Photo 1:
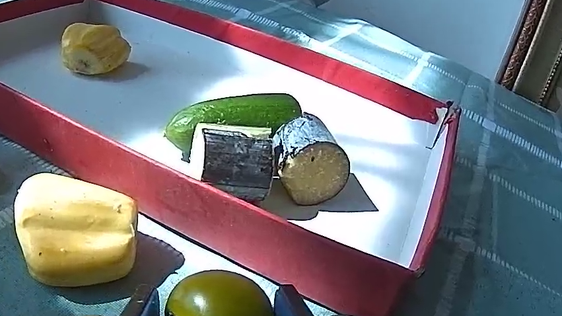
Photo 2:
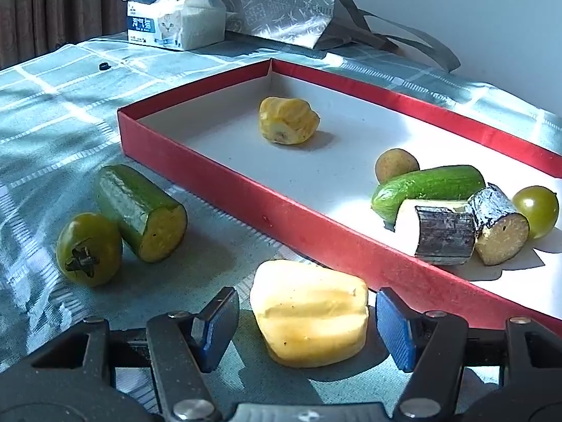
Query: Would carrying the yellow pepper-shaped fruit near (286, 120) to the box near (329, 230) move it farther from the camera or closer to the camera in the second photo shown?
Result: Closer.
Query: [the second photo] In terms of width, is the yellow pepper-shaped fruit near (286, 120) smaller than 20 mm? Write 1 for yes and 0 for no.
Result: 0
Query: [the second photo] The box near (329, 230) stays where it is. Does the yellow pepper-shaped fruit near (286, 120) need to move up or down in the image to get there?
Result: Down.
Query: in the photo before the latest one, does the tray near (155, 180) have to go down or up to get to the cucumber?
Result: Up.
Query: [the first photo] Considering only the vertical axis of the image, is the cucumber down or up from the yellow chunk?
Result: Up.
